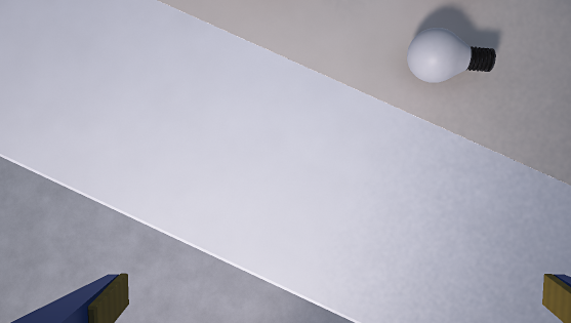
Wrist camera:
1. So how far away from us is the spot at pixel 60,242 in this picture?
A) 43 inches B) 25 inches
A
2. Tell me the distance between the spot at pixel 277,168 and the bulb @ 445,55.
A) 4 inches B) 5 inches
B
3. the depth at the bulb @ 445,55?
A) 10 inches B) 20 inches
A
4. What's the distance from my viewpoint to the spot at pixel 436,9?
A) 6 inches B) 46 inches C) 12 inches D) 24 inches
C
5. Which one's nearer, the spot at pixel 556,189 or the spot at pixel 161,322?
A) the spot at pixel 161,322 B) the spot at pixel 556,189
B
6. How far apart are the spot at pixel 161,322 and the spot at pixel 60,242 in real space, point to point?
A) 7 inches B) 13 inches
B
7. Can you tell if the spot at pixel 169,113 is more than 20 inches away from the camera?
A) No B) Yes
A
8. I'd like the distance from the camera to the spot at pixel 551,229.
A) 5 inches B) 24 inches C) 11 inches
C
